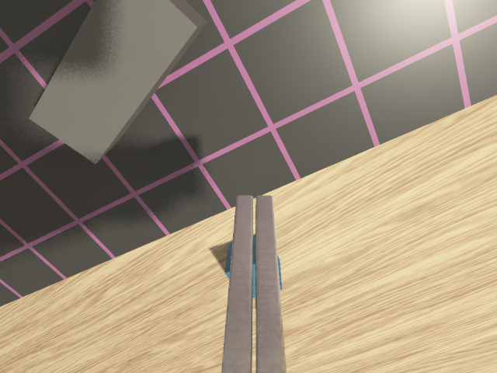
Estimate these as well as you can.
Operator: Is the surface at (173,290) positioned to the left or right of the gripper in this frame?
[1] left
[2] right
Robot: 1
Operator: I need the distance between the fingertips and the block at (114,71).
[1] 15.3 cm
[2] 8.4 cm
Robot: 2
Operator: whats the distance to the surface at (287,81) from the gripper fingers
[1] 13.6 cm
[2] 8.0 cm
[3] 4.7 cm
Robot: 2
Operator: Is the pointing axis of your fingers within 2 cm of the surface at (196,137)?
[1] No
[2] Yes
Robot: 1
